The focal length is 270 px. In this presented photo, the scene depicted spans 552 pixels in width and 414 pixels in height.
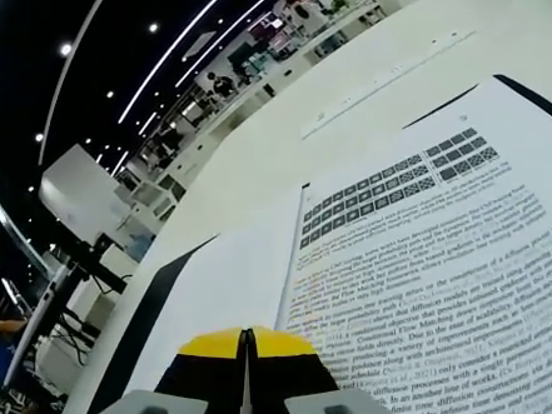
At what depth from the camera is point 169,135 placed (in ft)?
15.51

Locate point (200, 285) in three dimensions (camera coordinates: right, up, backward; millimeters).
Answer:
(-73, -78, -244)

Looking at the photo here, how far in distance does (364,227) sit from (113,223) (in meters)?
4.55

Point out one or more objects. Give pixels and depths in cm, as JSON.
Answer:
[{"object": "printed page", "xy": [432, 287], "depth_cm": 8.9}]

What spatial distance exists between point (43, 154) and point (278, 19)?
4.84 metres

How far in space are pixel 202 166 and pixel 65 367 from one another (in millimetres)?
2192

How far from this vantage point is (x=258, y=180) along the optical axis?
0.36 meters

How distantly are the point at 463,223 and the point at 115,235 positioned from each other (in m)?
4.61

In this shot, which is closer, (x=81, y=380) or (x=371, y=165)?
(x=371, y=165)

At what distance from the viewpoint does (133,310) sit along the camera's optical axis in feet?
1.14

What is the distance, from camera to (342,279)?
5.07 inches

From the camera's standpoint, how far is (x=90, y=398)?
22.2cm

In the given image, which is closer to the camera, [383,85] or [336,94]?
[383,85]

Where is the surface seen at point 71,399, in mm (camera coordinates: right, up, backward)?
(-331, -330, -253)

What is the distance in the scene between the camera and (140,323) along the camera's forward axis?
0.948ft

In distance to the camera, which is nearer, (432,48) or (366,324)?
(366,324)

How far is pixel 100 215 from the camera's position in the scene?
3.67 m

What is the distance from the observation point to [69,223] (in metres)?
3.67
